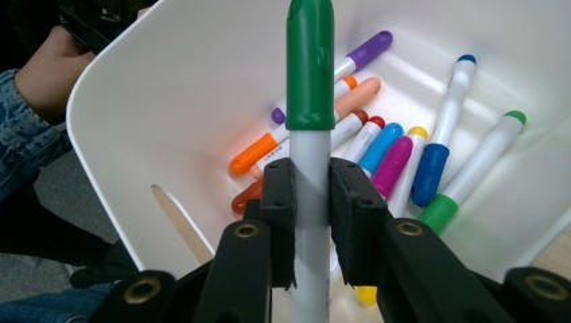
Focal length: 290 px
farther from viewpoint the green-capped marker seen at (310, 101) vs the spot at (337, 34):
The spot at (337, 34).
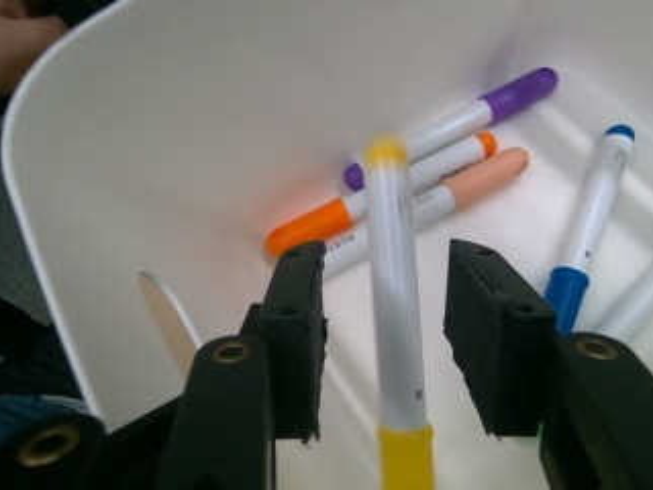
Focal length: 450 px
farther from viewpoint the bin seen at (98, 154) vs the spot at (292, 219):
The spot at (292, 219).
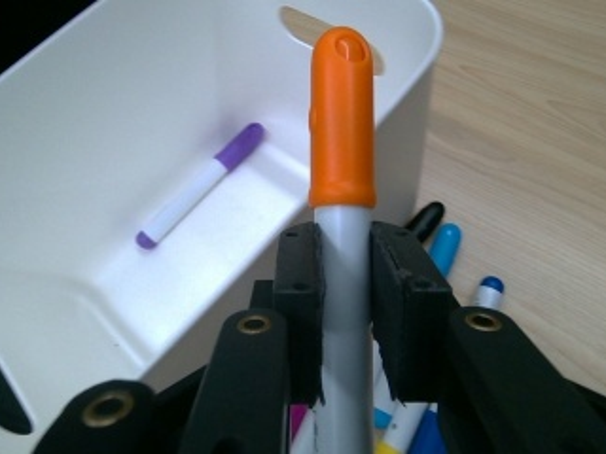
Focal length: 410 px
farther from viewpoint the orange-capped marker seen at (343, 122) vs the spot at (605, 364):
The spot at (605, 364).
